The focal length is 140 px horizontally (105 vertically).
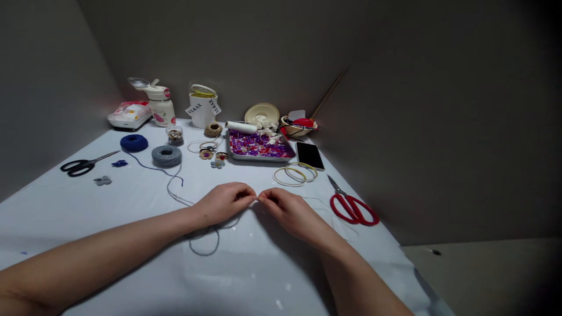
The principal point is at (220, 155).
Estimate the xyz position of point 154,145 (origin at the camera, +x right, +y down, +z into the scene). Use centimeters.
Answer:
(-22.1, -4.6, 46.6)

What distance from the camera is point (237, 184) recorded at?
26.4cm

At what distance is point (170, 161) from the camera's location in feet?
1.200

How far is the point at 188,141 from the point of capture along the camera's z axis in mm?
494

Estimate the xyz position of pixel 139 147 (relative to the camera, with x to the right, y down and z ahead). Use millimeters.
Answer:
(-248, -32, 429)

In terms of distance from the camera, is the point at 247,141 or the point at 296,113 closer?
the point at 247,141

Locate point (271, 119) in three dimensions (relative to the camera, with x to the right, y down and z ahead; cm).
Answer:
(21.2, -20.1, 57.9)

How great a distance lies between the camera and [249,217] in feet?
0.933

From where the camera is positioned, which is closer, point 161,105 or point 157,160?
point 157,160

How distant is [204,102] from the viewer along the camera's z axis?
496 mm

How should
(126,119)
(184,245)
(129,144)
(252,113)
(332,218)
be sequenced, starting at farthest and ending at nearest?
(252,113), (126,119), (129,144), (332,218), (184,245)

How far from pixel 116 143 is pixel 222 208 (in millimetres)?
449

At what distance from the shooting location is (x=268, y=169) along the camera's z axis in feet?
1.330

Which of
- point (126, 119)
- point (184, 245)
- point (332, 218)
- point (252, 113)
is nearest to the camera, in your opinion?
point (184, 245)

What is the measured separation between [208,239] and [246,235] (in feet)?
0.230

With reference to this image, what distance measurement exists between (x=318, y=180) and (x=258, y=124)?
0.316 meters

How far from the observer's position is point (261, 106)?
569 mm

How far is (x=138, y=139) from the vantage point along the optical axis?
16.74 inches

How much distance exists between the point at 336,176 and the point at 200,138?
18.19 inches

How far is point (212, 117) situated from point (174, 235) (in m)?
0.513

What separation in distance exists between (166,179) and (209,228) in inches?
6.99

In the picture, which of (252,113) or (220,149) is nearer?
(220,149)

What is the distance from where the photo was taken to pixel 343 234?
27.9 cm
